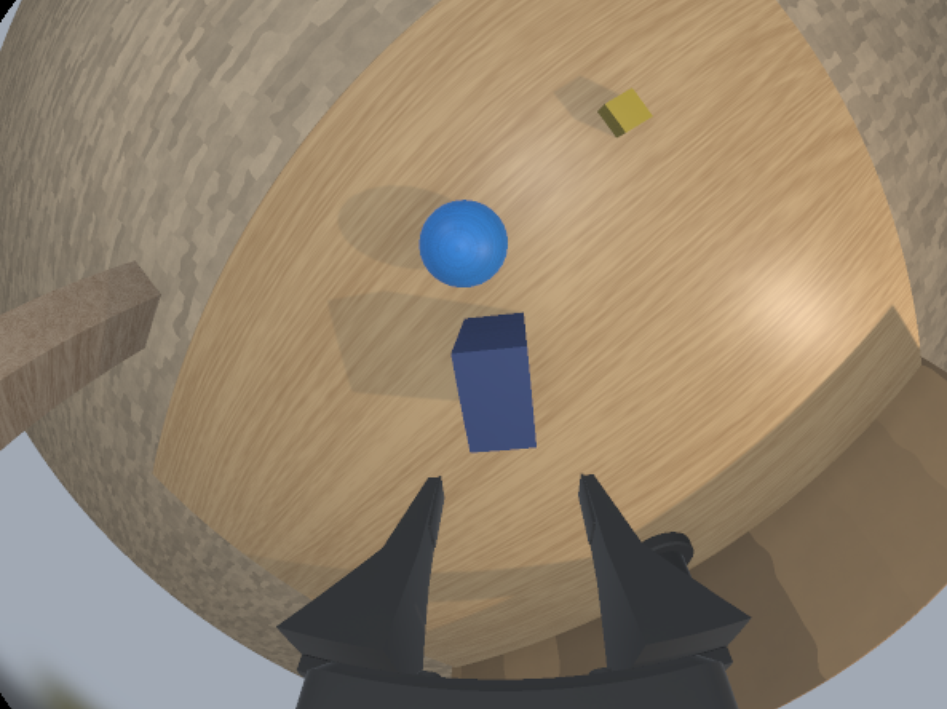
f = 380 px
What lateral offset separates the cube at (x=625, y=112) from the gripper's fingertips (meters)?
Right by 0.084 m.
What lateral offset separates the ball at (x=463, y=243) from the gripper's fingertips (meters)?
Left by 0.028 m.
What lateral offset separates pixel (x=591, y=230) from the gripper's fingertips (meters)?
Right by 0.066 m.
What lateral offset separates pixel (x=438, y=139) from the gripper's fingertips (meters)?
Left by 0.054 m.
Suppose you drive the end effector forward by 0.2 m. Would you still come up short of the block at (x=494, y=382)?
No.
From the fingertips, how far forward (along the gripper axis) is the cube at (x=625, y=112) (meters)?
0.163 m.
